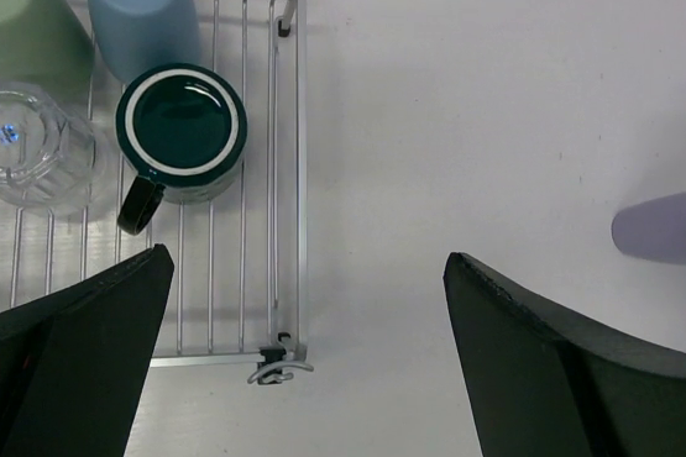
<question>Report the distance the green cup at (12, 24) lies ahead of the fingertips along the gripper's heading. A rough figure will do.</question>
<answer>17 centimeters.</answer>
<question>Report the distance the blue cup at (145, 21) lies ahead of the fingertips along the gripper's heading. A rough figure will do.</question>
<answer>19 centimeters.</answer>
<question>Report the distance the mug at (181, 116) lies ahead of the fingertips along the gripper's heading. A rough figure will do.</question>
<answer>16 centimeters.</answer>
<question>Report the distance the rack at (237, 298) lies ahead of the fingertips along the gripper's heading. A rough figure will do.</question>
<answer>13 centimeters.</answer>
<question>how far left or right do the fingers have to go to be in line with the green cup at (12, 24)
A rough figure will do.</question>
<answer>17 centimeters to the left.</answer>
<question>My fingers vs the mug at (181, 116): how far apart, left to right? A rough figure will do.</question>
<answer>9 centimeters to the left.</answer>
